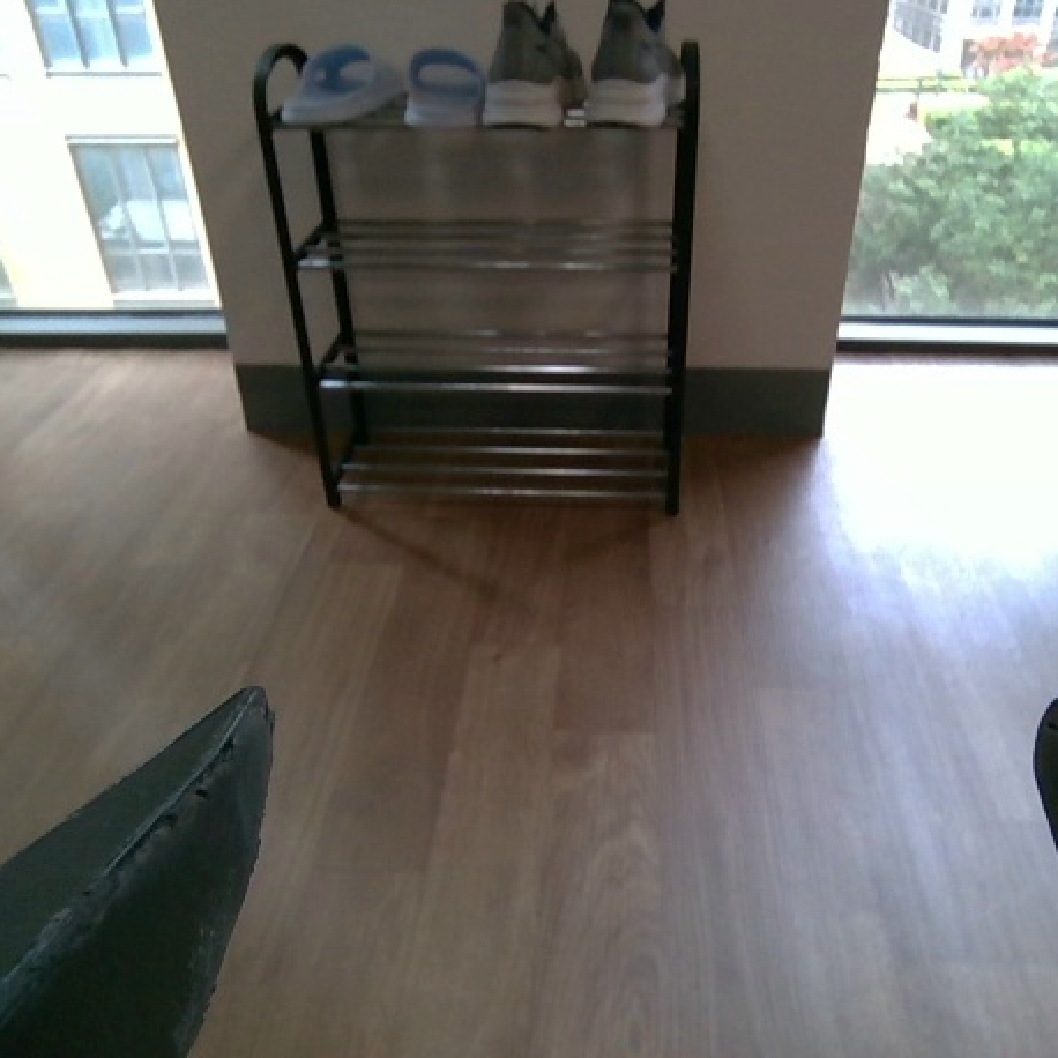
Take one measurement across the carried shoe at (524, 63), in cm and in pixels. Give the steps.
Physical size ≈ 10.1 cm
Edge pixels: (493, 61), (581, 67)
Size in pixels = √((581 - 493)² + (67 - 61)²) = 88 px
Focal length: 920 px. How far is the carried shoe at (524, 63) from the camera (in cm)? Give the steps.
Depth = focal length × physical size / size in pixels = 920 × 10.1 / 88 = 105.6 cm
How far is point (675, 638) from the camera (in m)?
1.044
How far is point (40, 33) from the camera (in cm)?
148.3
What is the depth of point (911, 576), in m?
1.135
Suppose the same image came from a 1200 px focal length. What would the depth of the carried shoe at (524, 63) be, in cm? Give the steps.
Depth = focal length × physical size / size in pixels = 1200 × 10.1 / 88 = 137.7 cm
